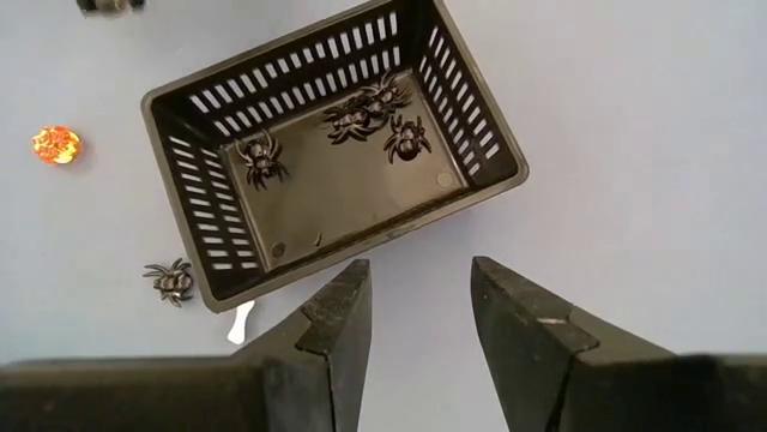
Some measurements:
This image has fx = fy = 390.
> What is the up/down distance the TCP must travel in the tool frame to align with the dark plastic spider seen at (405,143)? Measure in centimetres. Use signs: + is up.
1.4
> What is the Euclidean distance from the gripper fingertips to the black basket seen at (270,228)? Measure in centimetres.
14.1
> How far is the dark plastic spider seen at (405,143) beyond where the jaws currently end, along the gripper axis? Measure in centimetres.
13.5
